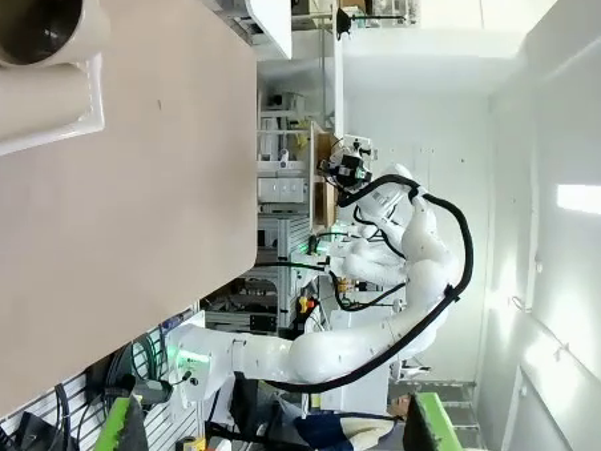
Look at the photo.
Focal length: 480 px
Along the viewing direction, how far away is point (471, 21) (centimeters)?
360.4 centimeters
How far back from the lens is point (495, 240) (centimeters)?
438.4 centimeters
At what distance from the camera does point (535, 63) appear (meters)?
3.522 meters
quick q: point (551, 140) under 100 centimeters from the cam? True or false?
false
